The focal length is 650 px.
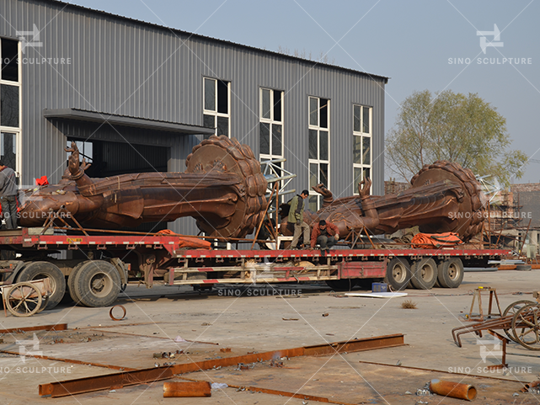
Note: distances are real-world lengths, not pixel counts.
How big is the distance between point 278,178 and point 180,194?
12.2 feet

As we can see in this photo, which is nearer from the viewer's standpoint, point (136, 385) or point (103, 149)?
point (136, 385)

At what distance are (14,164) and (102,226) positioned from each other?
6428 millimetres

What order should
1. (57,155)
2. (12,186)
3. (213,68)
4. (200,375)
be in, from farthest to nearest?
(213,68) > (57,155) > (12,186) > (200,375)

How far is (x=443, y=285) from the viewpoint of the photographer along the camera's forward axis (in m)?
25.0

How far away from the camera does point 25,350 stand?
9.25m

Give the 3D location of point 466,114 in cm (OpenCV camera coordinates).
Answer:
(1768, -797, 5855)

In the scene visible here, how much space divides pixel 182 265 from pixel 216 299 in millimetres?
1554

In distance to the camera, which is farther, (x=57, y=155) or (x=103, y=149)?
(x=103, y=149)

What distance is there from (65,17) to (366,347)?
18639 millimetres

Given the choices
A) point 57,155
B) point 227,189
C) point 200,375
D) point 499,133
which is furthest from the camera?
point 499,133

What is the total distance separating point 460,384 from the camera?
670 centimetres

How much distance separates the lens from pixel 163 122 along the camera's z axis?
25.1m

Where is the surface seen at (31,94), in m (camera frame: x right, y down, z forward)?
(-8.42, -3.81, 22.69)

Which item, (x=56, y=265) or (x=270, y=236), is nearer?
(x=56, y=265)

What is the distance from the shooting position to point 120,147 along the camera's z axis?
103ft

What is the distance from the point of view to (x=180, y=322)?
13.2 metres

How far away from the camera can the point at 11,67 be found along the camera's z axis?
22.3 meters

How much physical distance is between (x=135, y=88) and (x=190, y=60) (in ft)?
10.7

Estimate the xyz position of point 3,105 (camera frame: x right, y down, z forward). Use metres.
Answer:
(-9.16, -3.33, 22.10)

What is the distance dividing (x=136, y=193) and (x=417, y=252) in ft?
37.0

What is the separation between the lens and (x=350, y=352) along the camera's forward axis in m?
9.54

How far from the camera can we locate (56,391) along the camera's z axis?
21.7 ft
